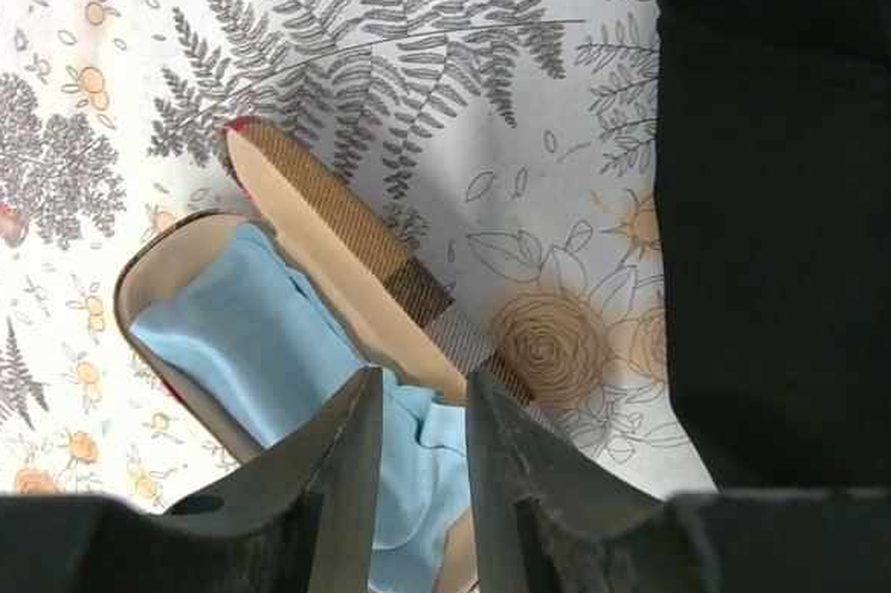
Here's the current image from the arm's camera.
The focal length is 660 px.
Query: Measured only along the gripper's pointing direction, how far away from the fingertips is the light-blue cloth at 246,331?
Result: 4.9 cm
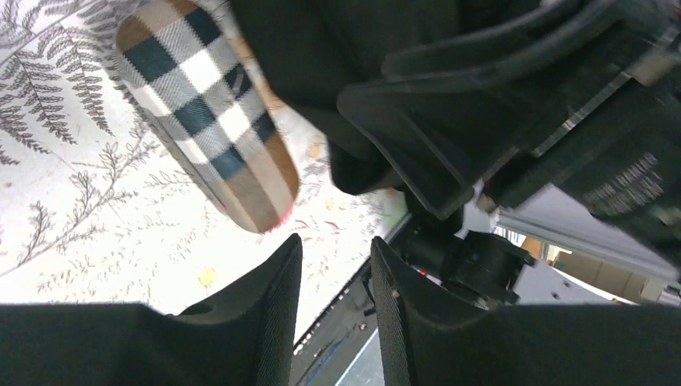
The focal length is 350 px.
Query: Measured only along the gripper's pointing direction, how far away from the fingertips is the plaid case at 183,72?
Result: 8.2 cm
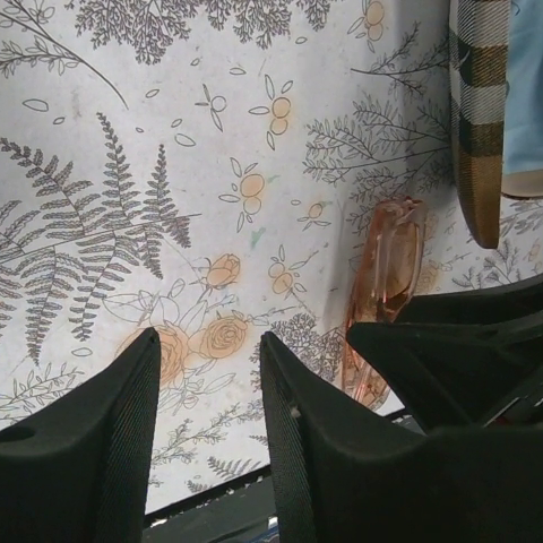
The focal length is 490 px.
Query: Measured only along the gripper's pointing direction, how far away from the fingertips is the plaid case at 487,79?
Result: 11.3 cm
